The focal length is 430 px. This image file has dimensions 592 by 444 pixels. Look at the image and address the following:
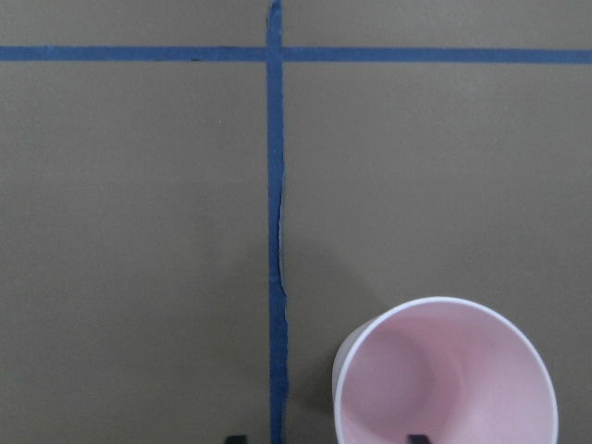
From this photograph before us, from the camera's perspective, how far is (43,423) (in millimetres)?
219

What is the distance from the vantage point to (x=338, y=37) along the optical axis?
268 millimetres

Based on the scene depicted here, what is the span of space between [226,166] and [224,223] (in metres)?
0.033

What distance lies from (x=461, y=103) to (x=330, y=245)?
0.120 metres

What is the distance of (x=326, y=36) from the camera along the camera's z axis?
0.879 feet

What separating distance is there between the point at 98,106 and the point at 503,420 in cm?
26.9

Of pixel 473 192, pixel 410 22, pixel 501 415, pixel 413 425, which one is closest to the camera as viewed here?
pixel 501 415

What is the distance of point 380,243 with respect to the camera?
24.4 cm

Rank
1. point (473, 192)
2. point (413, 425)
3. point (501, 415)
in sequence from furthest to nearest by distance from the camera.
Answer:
point (473, 192) > point (413, 425) > point (501, 415)

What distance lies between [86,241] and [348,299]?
14.8cm

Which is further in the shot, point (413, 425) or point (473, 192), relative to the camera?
point (473, 192)

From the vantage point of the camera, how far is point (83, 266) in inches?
9.23

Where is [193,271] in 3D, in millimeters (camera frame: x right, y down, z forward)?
(-56, 26, 237)

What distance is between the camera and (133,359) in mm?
227

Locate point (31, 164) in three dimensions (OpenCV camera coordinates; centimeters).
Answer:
(-15.0, -3.4, 24.4)

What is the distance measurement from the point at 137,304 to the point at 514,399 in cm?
19.1

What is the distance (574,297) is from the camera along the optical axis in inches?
9.55

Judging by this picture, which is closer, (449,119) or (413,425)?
(413,425)

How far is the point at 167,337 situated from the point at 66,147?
123 millimetres

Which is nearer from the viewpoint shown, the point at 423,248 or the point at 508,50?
the point at 423,248

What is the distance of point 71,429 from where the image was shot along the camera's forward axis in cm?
21.9

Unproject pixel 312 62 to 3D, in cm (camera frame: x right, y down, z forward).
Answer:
(1.0, -9.9, 26.4)

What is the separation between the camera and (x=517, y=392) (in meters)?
0.192
